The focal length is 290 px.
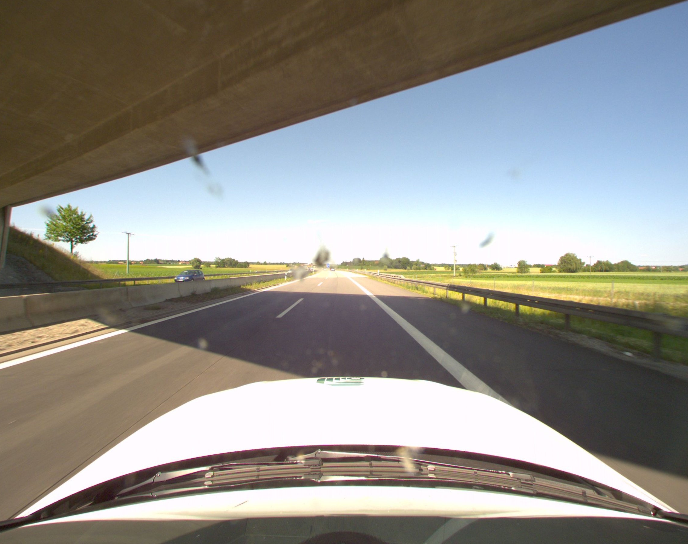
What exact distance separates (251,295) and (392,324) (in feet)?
41.1

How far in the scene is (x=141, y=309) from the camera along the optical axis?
429 inches

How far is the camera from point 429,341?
6.13m

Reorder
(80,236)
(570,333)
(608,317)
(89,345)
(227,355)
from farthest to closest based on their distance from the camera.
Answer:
(80,236)
(570,333)
(89,345)
(608,317)
(227,355)

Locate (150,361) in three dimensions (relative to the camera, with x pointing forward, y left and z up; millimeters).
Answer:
(4944, 3307, -1491)

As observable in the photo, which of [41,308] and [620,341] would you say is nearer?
[620,341]

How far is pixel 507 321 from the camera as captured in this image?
327 inches

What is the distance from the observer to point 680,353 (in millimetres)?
5737

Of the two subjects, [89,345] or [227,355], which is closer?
[227,355]

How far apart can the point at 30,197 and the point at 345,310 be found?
1995cm

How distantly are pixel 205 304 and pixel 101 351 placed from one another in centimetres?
824

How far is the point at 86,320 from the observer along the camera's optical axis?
8.59 meters

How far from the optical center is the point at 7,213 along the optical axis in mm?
23004

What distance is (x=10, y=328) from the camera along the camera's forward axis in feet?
22.2

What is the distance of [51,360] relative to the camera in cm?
497

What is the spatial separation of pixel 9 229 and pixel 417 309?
33252 millimetres

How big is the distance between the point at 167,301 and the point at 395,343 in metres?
11.2

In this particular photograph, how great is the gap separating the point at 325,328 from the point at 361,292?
1066cm

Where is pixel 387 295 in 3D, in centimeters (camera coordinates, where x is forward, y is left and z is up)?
(1678, -246, -127)

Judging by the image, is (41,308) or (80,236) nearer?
(41,308)

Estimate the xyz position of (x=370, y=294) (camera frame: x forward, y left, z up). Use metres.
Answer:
(17.78, -1.55, -1.30)

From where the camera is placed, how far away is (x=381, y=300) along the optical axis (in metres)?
14.0

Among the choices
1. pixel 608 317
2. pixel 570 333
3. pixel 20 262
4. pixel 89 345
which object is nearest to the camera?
pixel 608 317
